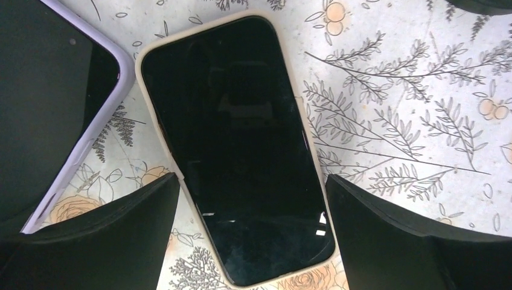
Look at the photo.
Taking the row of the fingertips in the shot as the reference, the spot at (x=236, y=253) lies below it.
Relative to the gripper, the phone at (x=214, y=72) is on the left.
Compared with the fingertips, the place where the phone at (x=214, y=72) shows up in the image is higher.
